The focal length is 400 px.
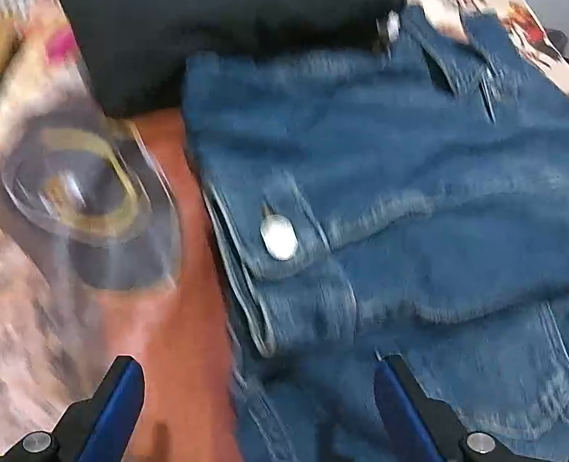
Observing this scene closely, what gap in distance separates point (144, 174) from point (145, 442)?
0.159 metres

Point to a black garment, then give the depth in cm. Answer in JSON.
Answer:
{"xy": [207, 17], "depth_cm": 24.1}

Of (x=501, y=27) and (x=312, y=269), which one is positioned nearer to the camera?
(x=312, y=269)

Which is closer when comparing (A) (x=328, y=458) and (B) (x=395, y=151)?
(A) (x=328, y=458)

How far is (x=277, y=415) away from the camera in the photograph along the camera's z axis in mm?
170

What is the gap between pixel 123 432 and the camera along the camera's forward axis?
8.9cm

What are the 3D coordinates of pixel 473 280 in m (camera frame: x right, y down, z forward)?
(0.104, 0.025, 0.200)

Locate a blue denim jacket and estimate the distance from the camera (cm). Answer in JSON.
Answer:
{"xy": [441, 206], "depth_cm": 23.2}

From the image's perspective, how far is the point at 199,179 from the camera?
0.794 ft

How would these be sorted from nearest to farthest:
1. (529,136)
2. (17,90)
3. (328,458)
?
1. (328,458)
2. (529,136)
3. (17,90)

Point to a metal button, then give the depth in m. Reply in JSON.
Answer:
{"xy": [279, 238], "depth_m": 0.200}

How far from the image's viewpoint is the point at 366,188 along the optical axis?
0.236m

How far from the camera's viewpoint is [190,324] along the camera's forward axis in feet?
0.675

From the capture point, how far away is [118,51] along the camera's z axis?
24.5cm

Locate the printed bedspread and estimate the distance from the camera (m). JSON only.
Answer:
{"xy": [188, 375], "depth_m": 0.191}

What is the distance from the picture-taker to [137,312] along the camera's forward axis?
199 mm

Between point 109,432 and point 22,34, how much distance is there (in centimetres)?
72.4

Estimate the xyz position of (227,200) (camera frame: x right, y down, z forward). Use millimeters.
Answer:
(-31, -17, 215)

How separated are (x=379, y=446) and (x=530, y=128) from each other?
11.39 inches

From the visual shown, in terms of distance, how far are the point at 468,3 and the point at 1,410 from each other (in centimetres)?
78.6

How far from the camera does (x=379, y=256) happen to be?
0.685 ft
